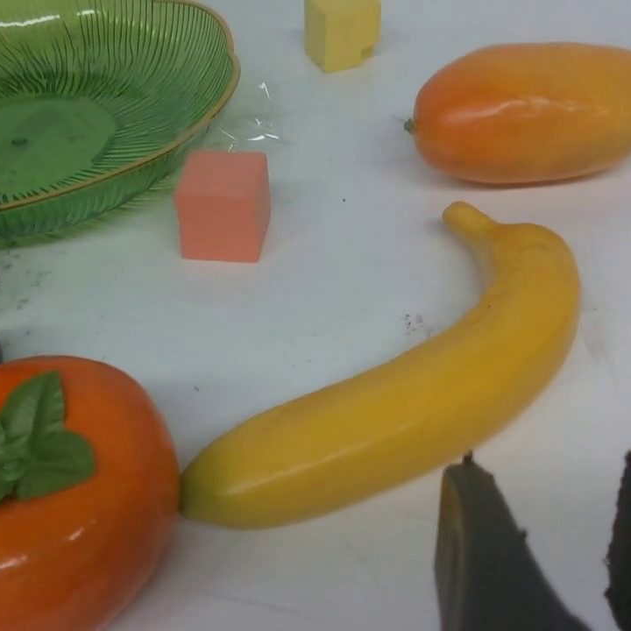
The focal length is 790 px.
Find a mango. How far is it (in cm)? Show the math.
Pixel: (536, 112)
Edges: (537, 43), (540, 182)
Span in the image = sqrt((540 - 537)^2 + (182 - 43)^2) = 139 px
Physical span: about 6.3 cm
Depth = focal length * physical span / span in the image = 790 * 6.3 / 139 = 35.8 cm
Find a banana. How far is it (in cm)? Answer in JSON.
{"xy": [372, 430], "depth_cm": 24.6}
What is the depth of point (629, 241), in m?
0.349
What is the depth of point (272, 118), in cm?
45.3
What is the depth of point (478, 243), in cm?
32.7
